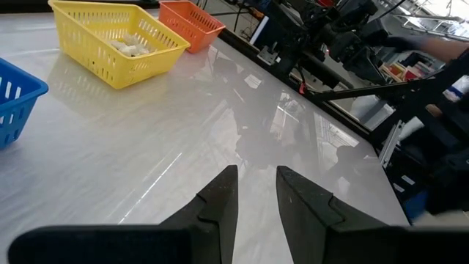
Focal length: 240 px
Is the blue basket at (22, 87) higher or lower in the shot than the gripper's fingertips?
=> higher
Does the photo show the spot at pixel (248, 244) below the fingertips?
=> yes
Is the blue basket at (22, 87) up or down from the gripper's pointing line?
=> up
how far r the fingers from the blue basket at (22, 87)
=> approx. 189 mm
